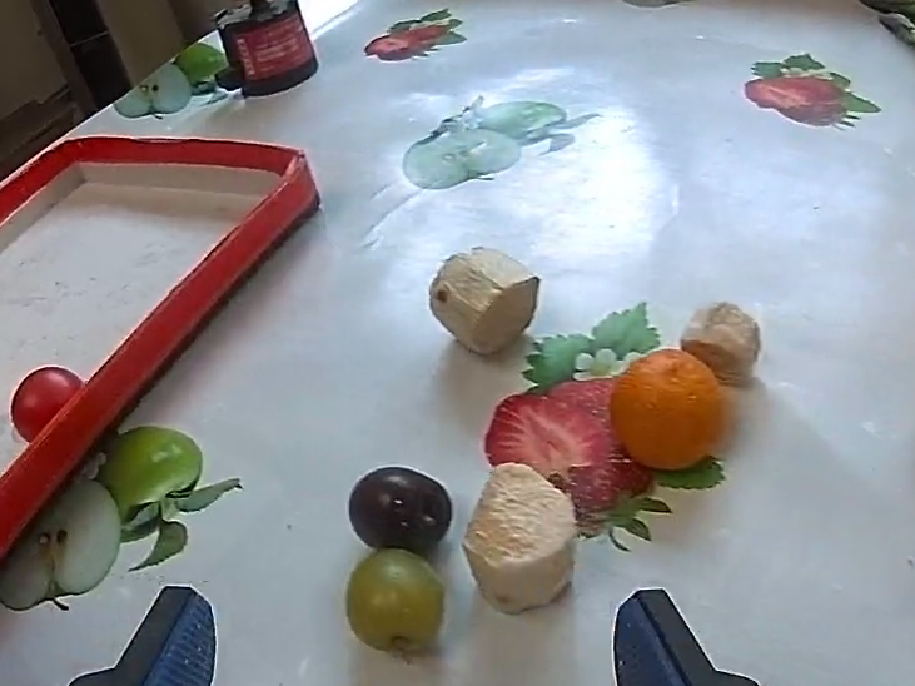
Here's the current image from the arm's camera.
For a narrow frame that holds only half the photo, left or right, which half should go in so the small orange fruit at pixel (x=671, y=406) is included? Right
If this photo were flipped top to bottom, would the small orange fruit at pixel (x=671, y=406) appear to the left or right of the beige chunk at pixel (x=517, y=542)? Right
